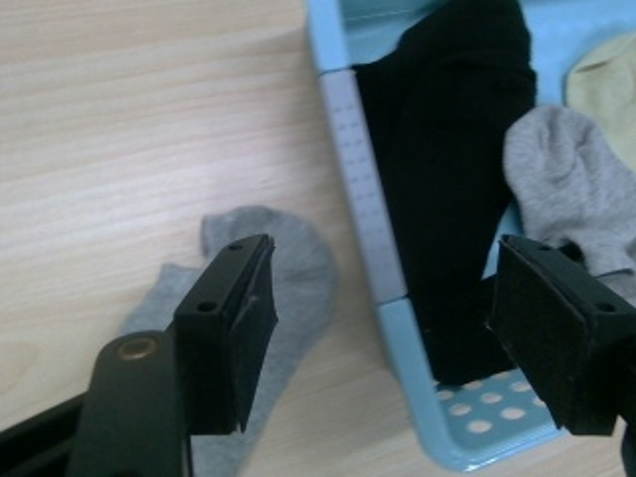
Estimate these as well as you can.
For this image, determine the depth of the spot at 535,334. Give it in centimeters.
8.2 cm.
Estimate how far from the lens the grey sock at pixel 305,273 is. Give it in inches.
8.5 in.
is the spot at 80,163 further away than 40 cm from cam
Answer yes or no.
No.
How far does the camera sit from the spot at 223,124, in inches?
8.5 in.
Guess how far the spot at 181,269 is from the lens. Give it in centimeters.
20.6 cm.
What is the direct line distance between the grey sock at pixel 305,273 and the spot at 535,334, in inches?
5.6 in.
